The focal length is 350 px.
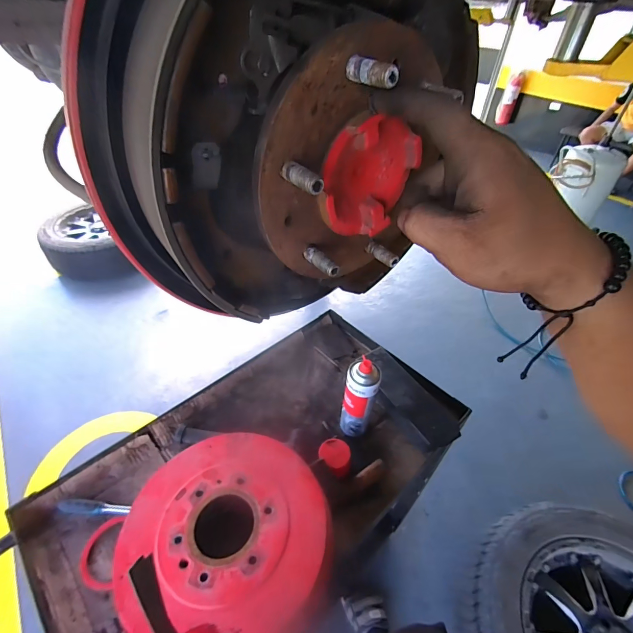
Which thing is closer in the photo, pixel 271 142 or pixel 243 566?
pixel 271 142

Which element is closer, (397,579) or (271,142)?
(271,142)

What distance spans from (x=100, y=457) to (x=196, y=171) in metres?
0.722

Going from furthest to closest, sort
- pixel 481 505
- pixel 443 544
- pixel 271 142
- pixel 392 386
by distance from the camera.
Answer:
1. pixel 481 505
2. pixel 443 544
3. pixel 392 386
4. pixel 271 142

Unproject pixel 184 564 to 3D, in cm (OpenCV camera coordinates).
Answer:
(-19.3, 36.4, 51.2)

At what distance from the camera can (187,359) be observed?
204.4 centimetres

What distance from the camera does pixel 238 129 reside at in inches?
9.01

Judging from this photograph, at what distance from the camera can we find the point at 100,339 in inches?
84.78

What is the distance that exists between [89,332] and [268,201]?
239.8cm

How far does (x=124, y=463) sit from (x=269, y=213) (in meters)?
0.714

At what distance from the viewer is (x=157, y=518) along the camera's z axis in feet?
1.839

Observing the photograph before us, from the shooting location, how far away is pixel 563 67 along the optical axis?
0.869 m

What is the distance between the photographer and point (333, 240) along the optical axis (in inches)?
11.40

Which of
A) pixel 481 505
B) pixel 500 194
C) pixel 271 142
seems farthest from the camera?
pixel 481 505

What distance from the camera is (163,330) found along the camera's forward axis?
2247mm

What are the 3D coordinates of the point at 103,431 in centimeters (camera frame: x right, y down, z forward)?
(-92.8, 50.0, 152.6)

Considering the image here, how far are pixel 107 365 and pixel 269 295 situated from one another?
6.834 feet

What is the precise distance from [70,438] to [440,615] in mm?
1597

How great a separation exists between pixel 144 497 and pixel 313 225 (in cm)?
57.0

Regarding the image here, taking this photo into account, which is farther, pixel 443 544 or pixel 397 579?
pixel 443 544

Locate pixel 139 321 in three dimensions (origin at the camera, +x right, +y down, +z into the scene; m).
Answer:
(-1.157, 0.035, 2.286)

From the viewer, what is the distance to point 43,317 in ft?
7.142

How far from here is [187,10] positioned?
0.525ft
